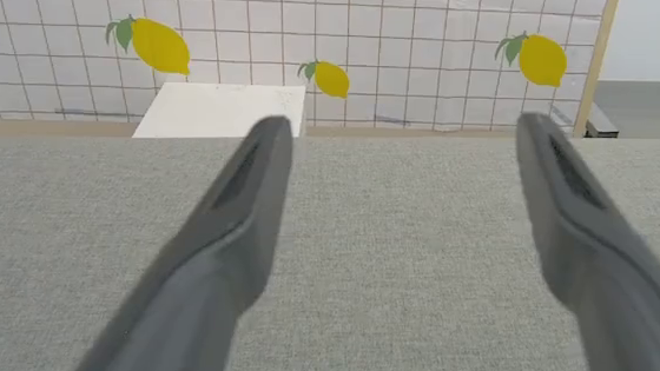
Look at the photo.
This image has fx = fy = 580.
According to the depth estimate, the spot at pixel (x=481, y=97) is 35.4in from the camera.
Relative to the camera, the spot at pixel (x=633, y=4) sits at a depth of 38.2in.
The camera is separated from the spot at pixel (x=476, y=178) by 14.1in.
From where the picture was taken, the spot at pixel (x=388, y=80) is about 34.8in away.
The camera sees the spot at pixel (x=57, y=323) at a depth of 10.5in.
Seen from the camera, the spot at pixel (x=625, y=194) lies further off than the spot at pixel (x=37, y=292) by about 2.4in.
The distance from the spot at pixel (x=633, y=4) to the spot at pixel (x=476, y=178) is 32.9in.
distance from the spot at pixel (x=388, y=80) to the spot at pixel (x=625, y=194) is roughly 22.6in
